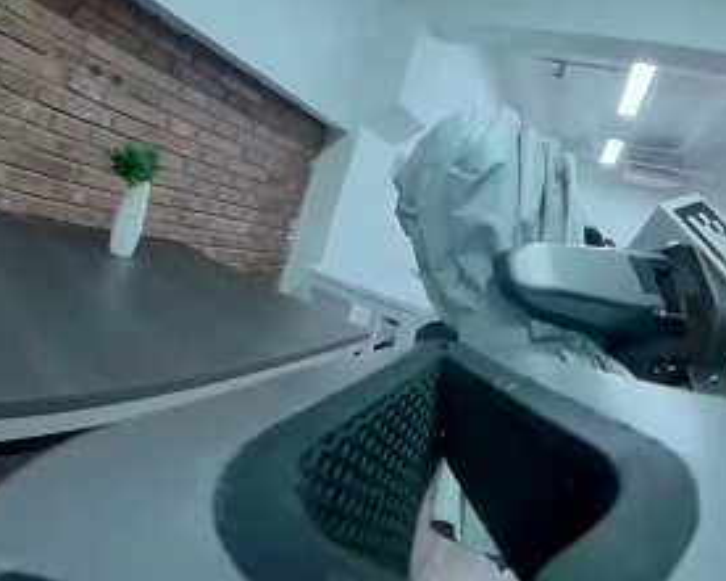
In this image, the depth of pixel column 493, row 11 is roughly 1579 mm.
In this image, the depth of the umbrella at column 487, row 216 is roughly 165 mm.
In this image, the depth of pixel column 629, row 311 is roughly 153 mm.
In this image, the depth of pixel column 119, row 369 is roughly 570 mm.
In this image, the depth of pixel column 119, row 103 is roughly 1086 mm.
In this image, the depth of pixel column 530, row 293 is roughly 151 mm.
